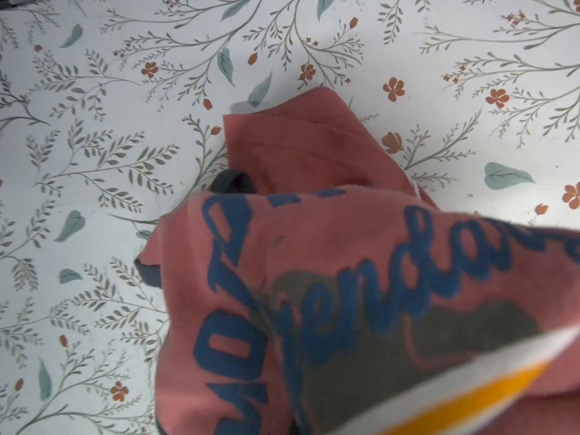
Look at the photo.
<question>How much distance separates the camera from pixel (537, 95)?</question>
<answer>192 millimeters</answer>
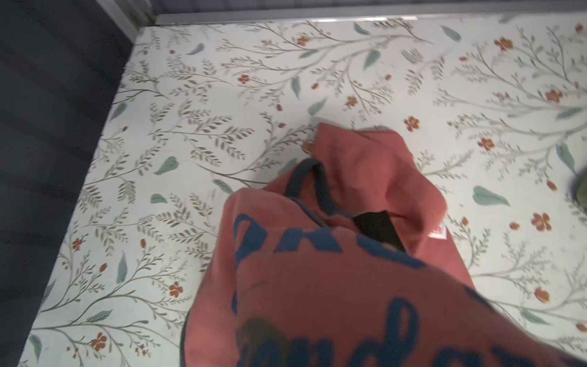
<question>How much distance separates the camera from pixel (260, 124)?</question>
<answer>292 millimeters</answer>
